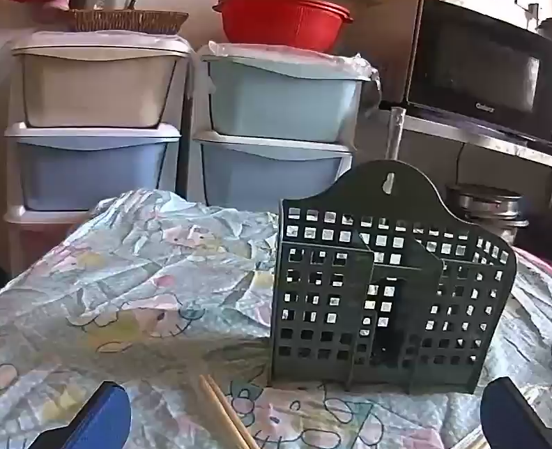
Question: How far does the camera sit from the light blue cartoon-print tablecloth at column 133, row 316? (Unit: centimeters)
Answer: 34.5 cm

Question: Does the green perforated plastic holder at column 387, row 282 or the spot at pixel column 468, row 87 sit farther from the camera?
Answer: the spot at pixel column 468, row 87

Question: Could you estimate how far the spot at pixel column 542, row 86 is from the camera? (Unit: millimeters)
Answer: 831 mm

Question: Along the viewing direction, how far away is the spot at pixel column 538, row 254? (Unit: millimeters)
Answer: 1303 mm

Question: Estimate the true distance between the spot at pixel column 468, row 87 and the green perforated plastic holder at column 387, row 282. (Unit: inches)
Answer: 29.5 in

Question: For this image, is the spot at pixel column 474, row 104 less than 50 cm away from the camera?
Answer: nope

